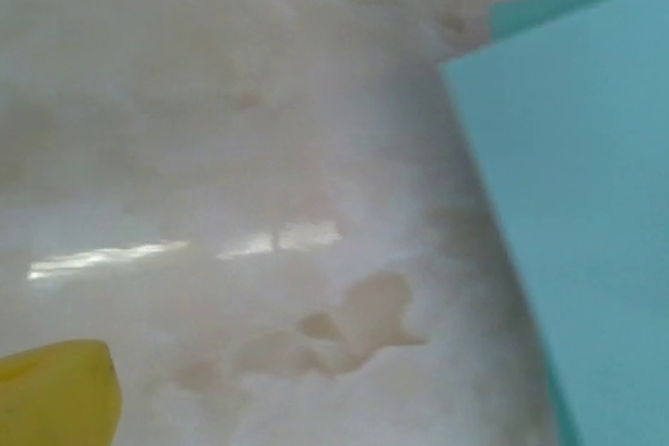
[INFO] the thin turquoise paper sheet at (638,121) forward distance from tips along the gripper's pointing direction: 8.0 cm
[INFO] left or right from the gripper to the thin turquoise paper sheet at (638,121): right
